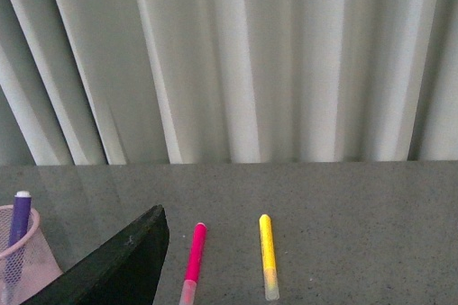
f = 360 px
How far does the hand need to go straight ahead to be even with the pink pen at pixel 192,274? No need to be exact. About 0.21m
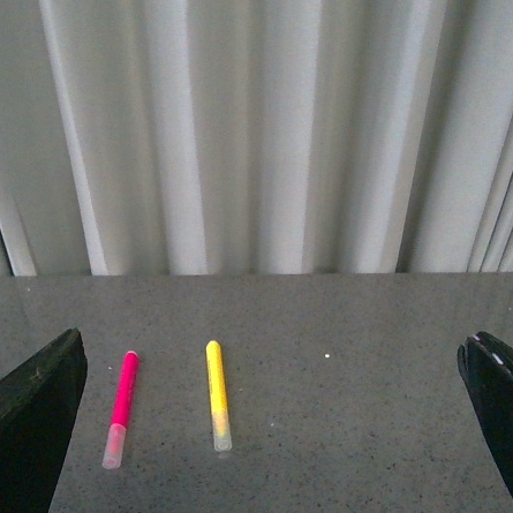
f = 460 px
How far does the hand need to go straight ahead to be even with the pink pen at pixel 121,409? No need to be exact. About 0.22m
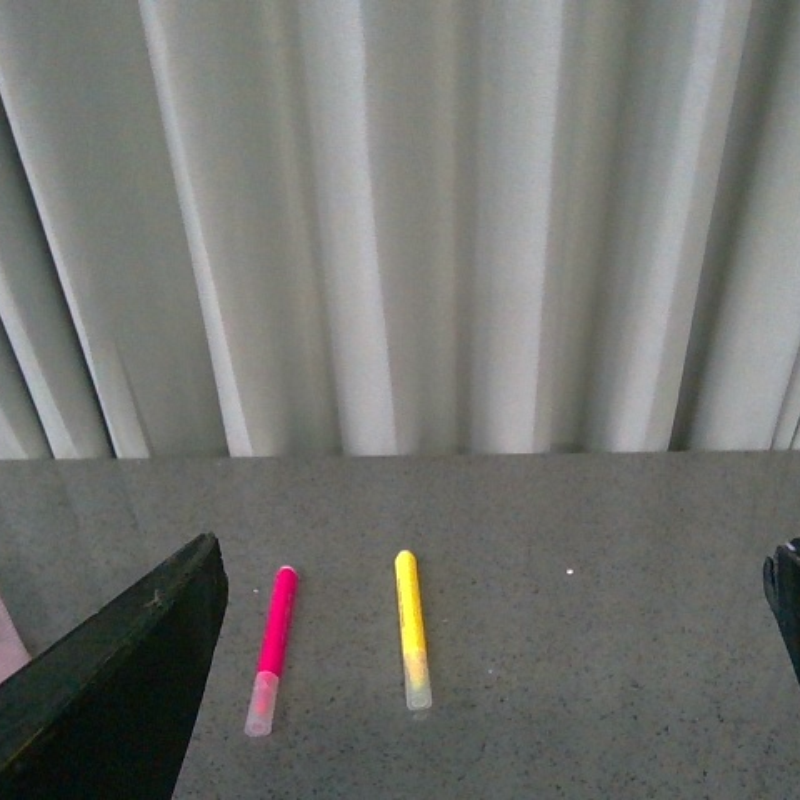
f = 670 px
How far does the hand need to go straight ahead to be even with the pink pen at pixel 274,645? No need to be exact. About 0.22m
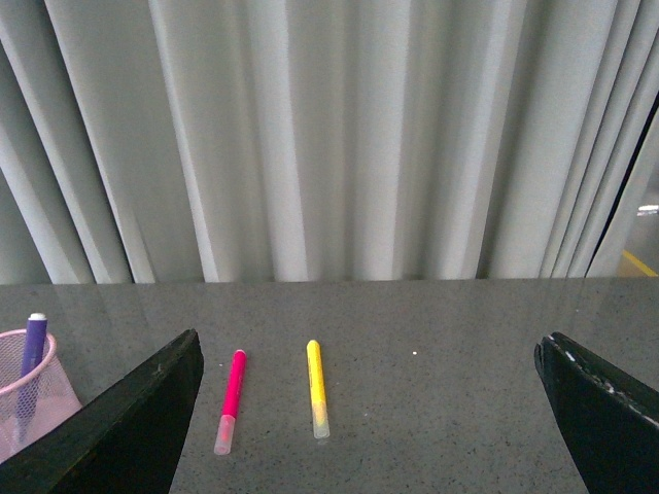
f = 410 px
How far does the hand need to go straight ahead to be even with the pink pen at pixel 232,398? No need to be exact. About 0.22m
